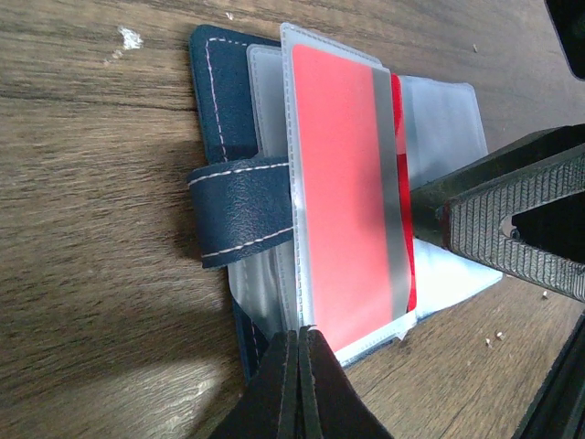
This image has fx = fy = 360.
Question: Tell me the distance between the point at (153, 291) and the point at (223, 38).
a. 54.8cm
b. 13.6cm
c. 6.7cm
d. 27.2cm
Answer: c

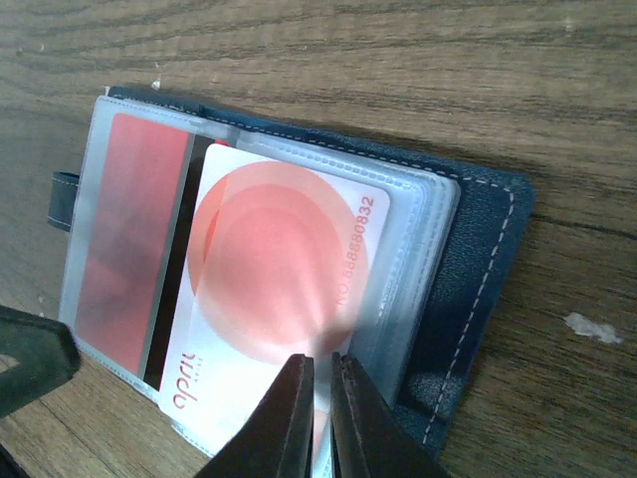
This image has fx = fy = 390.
Question: Tell me the distance between the point at (308, 112) and the point at (507, 27).
a. 10.4cm
b. 38.2cm
c. 19.9cm
d. 5.4cm
Answer: d

